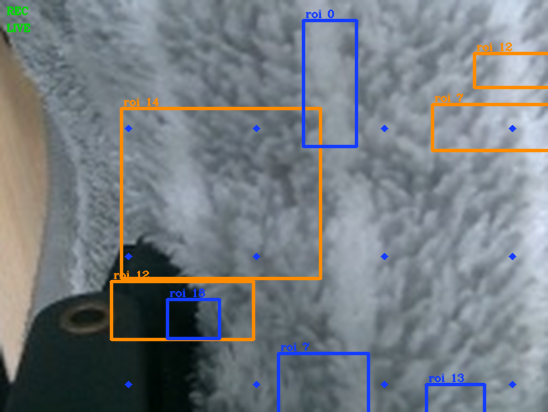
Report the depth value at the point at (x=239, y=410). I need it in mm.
I'd say 75 mm.
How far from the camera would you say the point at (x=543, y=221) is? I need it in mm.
Approximately 69 mm.
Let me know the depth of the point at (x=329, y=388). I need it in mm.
Approximately 71 mm.
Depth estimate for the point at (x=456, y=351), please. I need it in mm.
Estimated at 69 mm.
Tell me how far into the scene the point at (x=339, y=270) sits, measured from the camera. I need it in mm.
Roughly 70 mm from the viewpoint.
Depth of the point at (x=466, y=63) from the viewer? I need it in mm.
65 mm from the camera.
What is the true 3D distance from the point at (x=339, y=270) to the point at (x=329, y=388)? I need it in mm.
I get 13 mm.
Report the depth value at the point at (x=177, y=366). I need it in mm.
I'd say 78 mm.
